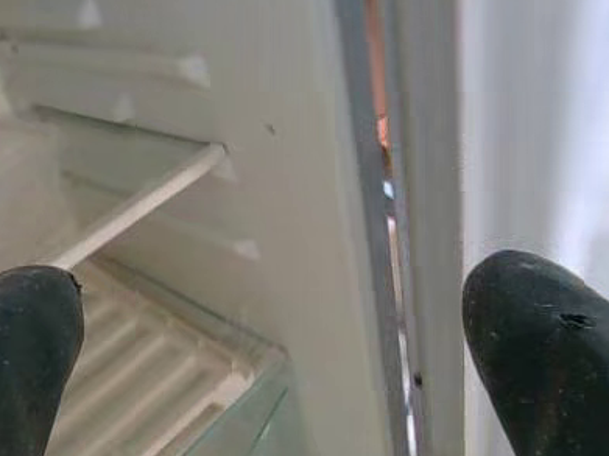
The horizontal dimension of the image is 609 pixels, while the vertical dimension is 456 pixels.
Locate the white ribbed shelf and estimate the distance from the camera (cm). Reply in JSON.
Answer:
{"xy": [134, 374], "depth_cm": 46.7}

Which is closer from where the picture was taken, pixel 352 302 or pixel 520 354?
pixel 520 354

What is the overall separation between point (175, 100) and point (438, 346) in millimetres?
213

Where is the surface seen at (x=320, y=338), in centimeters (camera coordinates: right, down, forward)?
(1.0, 7.7, 44.3)

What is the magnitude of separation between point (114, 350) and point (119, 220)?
0.171 m

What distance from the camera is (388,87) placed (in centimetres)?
28.9

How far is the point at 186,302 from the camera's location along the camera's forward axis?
1.736 ft

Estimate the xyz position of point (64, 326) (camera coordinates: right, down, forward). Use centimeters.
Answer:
(-3.6, 1.4, 9.0)

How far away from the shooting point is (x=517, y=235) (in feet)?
0.909

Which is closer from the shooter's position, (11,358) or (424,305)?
(11,358)

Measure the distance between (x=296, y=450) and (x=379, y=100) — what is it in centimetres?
35.7

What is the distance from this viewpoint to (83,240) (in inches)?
13.76

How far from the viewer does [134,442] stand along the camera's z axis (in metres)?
0.416

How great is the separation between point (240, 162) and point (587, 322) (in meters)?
0.317

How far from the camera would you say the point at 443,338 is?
0.368m

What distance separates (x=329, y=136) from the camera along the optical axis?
1.086 ft

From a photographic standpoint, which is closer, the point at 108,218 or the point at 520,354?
the point at 520,354

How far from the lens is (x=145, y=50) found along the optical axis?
37.3cm
